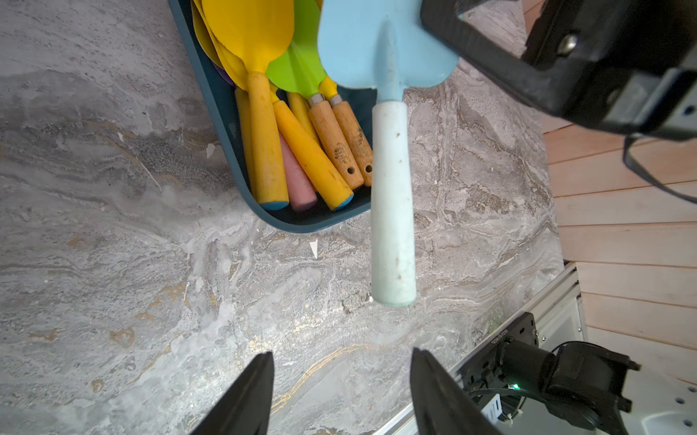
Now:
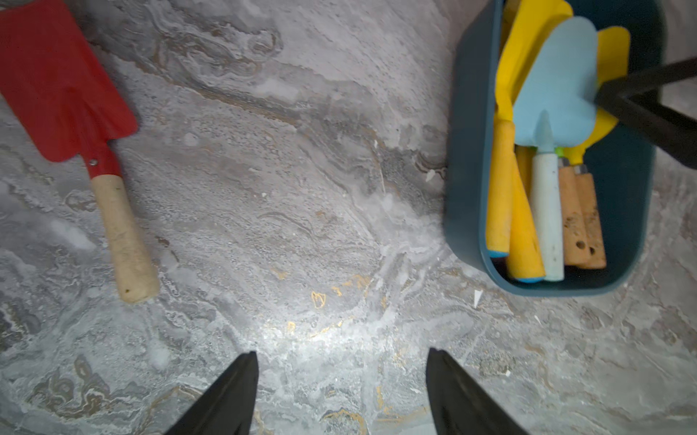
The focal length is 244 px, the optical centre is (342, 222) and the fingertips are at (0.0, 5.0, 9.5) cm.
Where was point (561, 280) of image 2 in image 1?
[353, 198]
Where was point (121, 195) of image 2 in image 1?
out of view
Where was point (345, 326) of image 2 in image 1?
[175, 347]
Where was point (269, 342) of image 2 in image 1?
[73, 419]
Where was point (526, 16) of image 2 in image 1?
out of view
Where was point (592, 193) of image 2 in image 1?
[353, 117]
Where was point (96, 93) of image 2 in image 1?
out of view
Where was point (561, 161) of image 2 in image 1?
[315, 98]
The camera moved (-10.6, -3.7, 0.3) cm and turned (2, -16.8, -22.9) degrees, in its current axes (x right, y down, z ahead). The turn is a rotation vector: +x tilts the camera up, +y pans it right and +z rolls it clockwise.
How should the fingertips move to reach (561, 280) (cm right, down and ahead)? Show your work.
Match in image 1: (353, 198)
Lens distortion: small
With the camera's turn undone = (353, 198) rotated by (-2, 16.8, 22.9) degrees = (433, 226)
Shift in x = 433 - 561 = -128 px
Pixels from centre = 433 - 342 = 91 px
Depth = (focal length · move right - pixels from centre · move ahead) / shift = (244 · (-10.6) - 91 · 0.3) / (-128) = (-2586.4 - 27.3) / (-128) = -2613.7 / (-128) = 20.4 cm
Right of the camera ≈ 18.4 cm
Down from the camera ≈ 4.6 cm
From the fingertips = (right, down, depth) - fingertips = (18.4, 4.6, 20.4) - (0.0, 5.0, 9.5) = (18.4, -0.4, 10.9) cm
Is that point where the fingertips would close? no
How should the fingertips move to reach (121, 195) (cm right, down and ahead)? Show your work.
Match in image 1: out of view, so can't triangulate
Depth ≈ 17.5 cm
Right of the camera = (x - centre x) · depth / focal length = (121 - 342) · 17.5 / 244 = -15.9 cm
Down from the camera = (y - centre y) · depth / focal length = (195 - 222) · 17.5 / 244 = -1.9 cm
From the fingertips = (right, down, depth) - fingertips = (-15.9, -1.9, 17.5) - (0.0, 5.0, 9.5) = (-15.9, -6.9, 8.0) cm
Is that point where the fingertips would close? no
